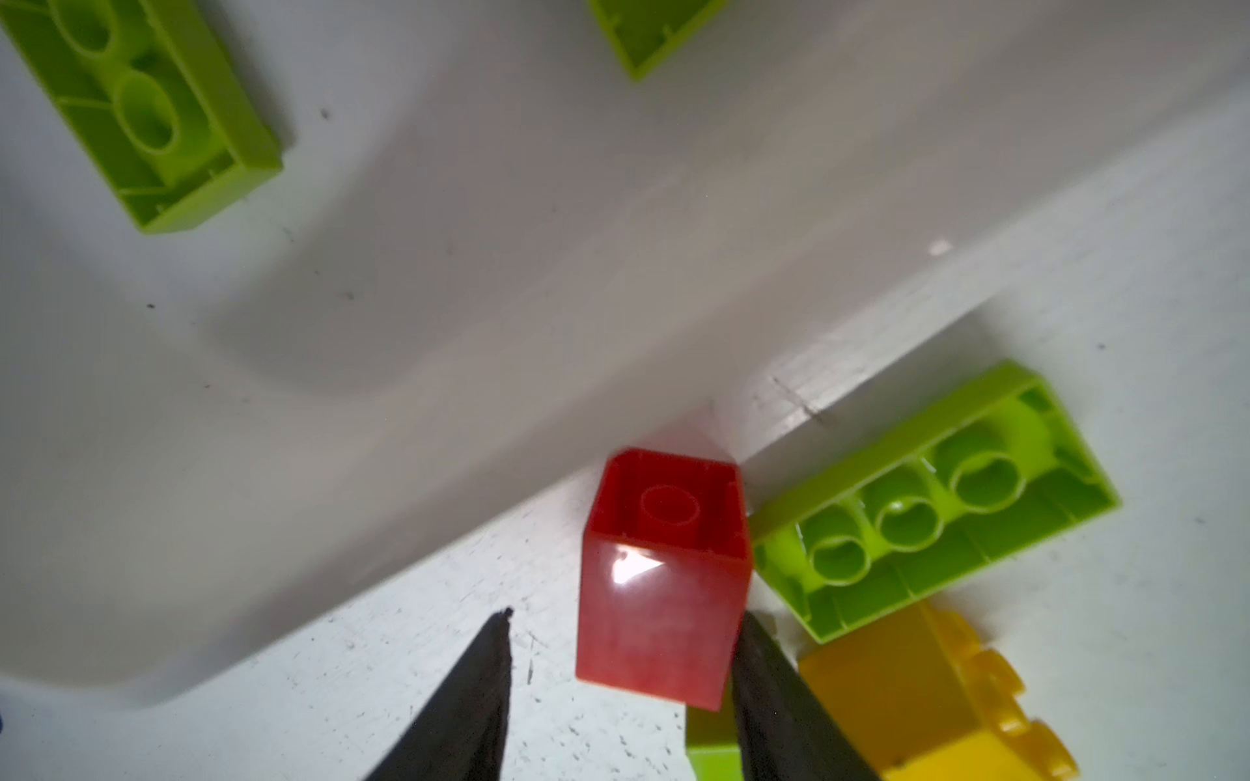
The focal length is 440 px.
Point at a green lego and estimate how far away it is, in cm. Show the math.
Position in the image: (987, 476)
Opposite edges: (882, 437), (963, 576)
Size in the image = sqrt((963 - 882)**2 + (576 - 437)**2) = 161 px
Real size ~ 3.3 cm
Depth = focal length * real size / size in the image = 440 * 3.3 / 161 = 9.0 cm
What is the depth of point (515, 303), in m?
0.10
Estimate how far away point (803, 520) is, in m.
0.10
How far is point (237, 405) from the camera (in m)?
0.12
